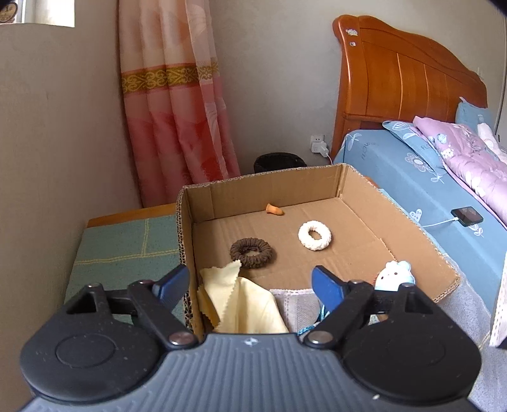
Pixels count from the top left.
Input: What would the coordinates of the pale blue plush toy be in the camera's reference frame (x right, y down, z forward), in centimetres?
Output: [14.3, 6.2, 19.5]
